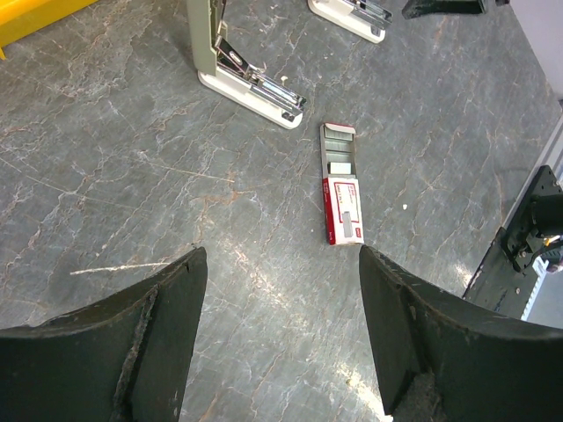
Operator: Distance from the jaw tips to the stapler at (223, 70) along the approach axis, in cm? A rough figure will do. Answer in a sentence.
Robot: In the gripper's forward direction, the gap from the tips to the stapler at (223, 70) measures 19cm.
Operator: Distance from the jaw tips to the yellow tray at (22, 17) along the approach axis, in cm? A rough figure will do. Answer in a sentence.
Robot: In the gripper's forward direction, the gap from the tips to the yellow tray at (22, 17) measures 16cm.
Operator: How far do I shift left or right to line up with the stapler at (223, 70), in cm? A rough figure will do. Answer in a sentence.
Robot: Seen from the wrist camera, the stapler at (223, 70) is offset from the fingertips by 5cm left.
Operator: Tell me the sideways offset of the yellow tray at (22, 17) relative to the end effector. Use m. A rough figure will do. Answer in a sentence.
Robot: I need to move sideways to line up with the yellow tray at (22, 17), and the move is 0.17m left.
